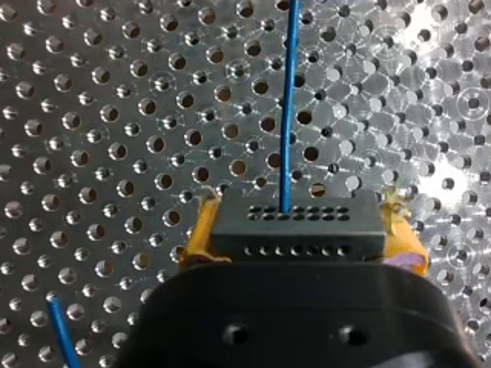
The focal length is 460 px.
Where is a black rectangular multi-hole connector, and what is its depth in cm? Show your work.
Pixel: (330, 227)
Edges: (214, 226), (382, 226)
Size in the image = 382 − 214 = 168 px
Actual size ≈ 4.1 cm
Distance = focal length × actual size ÷ size in the image = 460 × 4.1 ÷ 168 = 11.2 cm
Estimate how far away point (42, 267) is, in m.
0.246
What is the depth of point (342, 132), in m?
0.245
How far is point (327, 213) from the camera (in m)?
0.115
